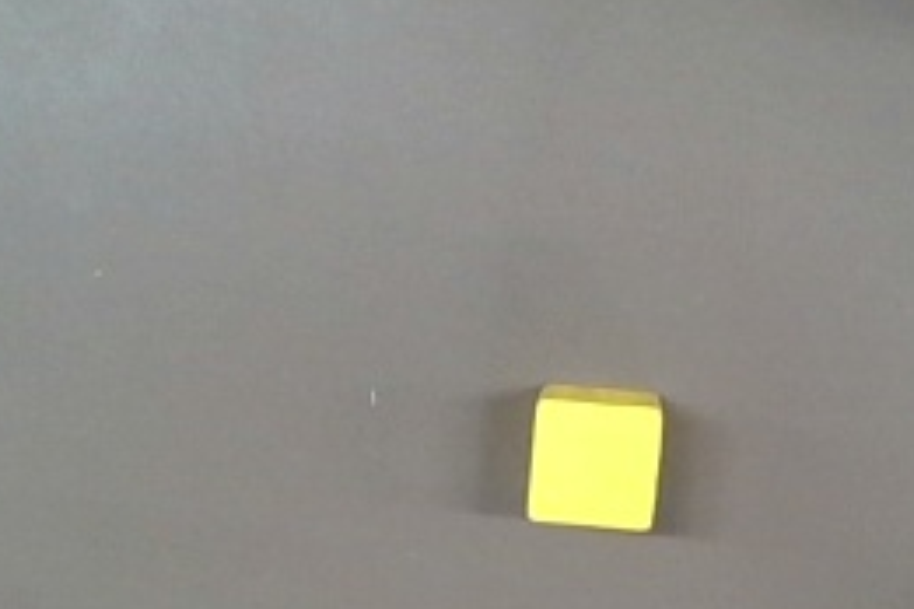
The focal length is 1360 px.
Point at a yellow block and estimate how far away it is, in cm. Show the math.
Position in the image: (597, 439)
Edge pixels: (590, 527), (601, 391)
Size in pixels = sqrt((601 - 590)^2 + (527 - 391)^2) = 136 px
Real size ≈ 5.4 cm
Distance from the camera = focal length * real size / size in pixels = 1360 * 5.4 / 136 = 54.0 cm
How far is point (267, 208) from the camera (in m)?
0.578
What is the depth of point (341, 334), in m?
0.584
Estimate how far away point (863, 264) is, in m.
0.564
